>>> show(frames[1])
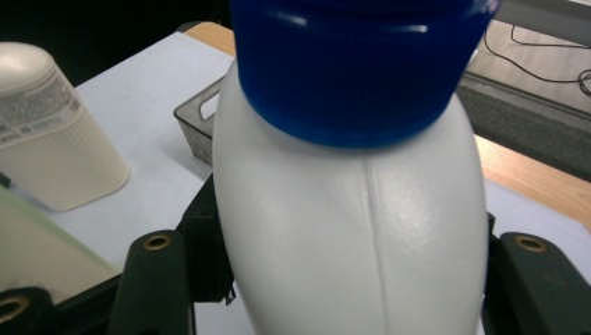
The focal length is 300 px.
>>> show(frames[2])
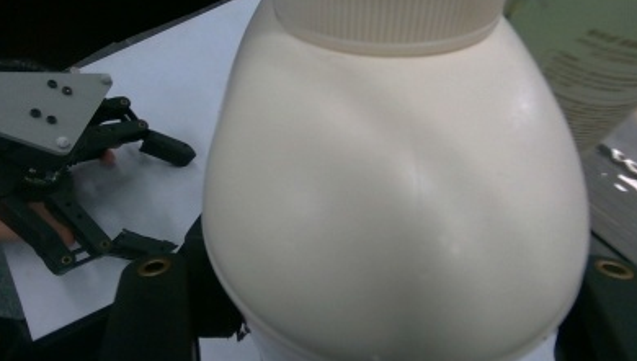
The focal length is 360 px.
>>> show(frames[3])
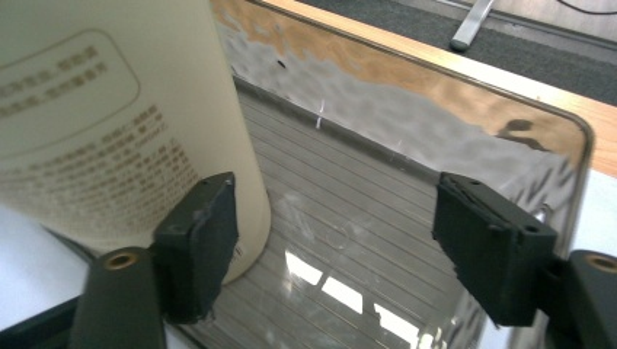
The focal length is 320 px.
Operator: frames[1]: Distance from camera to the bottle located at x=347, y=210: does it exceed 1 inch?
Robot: yes
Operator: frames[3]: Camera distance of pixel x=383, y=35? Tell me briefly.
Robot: Looking through the camera, pixel x=383, y=35 is about 12.0 inches away.
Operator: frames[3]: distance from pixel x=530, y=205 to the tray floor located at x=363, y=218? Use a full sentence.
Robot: In the real scene, pixel x=530, y=205 and the tray floor located at x=363, y=218 are separated by 3.3 inches, point to point.
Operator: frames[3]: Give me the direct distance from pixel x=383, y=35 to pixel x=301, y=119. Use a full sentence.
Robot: The actual distance between pixel x=383, y=35 and pixel x=301, y=119 is close to 5.6 inches.
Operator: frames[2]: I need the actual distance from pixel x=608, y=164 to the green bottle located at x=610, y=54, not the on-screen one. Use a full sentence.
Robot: A string stretched from pixel x=608, y=164 to the green bottle located at x=610, y=54 would measure 8.1 inches.
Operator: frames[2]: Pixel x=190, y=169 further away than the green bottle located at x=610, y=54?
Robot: yes
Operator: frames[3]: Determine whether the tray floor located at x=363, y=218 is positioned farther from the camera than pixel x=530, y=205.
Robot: yes
